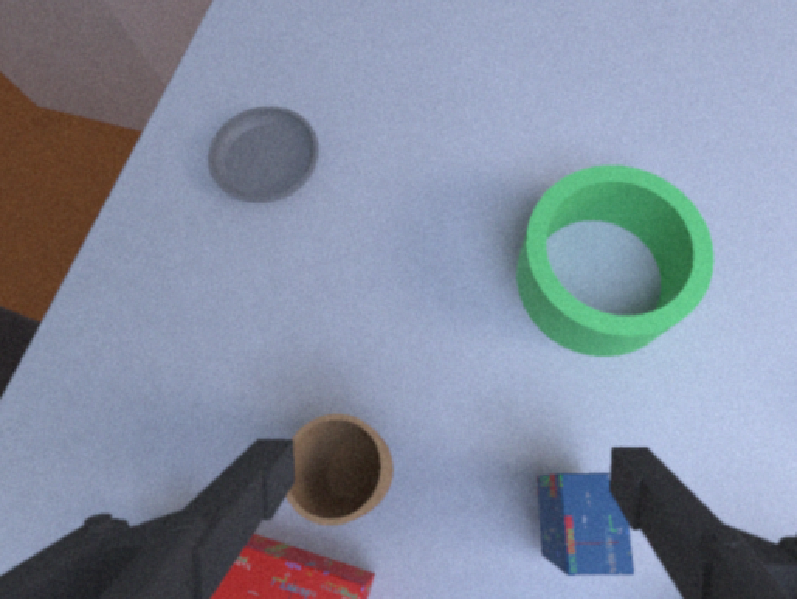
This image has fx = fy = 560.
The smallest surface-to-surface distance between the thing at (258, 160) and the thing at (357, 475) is 5.8 inches.
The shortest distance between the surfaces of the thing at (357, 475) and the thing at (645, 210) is 4.2 inches.
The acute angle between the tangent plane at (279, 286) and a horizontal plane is 0 degrees.
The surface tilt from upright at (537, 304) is 0 degrees.
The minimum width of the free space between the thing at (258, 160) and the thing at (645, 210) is 5.5 inches.
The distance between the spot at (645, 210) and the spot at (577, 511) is 6.8 inches.
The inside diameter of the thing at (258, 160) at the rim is 2.5 inches.
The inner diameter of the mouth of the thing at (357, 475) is 1.6 inches.
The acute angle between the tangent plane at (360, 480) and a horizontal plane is 0 degrees.
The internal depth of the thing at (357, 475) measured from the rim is 2.5 inches.
